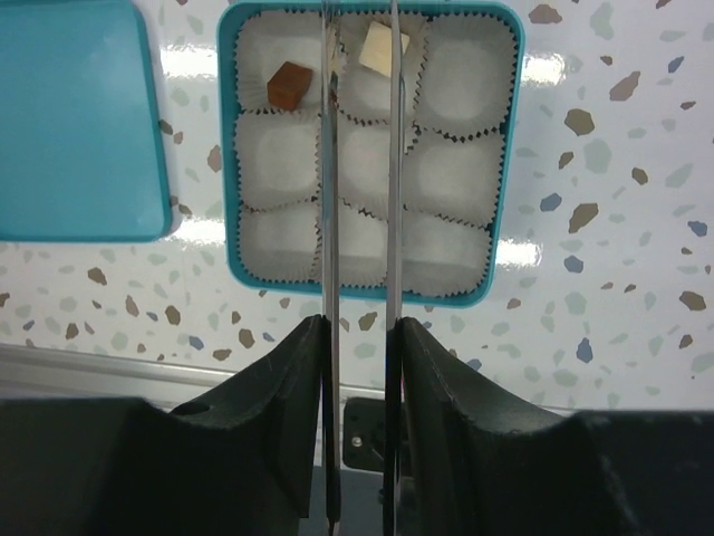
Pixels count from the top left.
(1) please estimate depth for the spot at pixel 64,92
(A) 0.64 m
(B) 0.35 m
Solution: B
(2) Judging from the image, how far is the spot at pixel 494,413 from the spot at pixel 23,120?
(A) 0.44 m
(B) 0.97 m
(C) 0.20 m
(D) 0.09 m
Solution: A
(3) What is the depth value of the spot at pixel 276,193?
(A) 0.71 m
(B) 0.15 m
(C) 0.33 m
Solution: C
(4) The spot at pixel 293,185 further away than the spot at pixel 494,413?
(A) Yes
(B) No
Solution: A
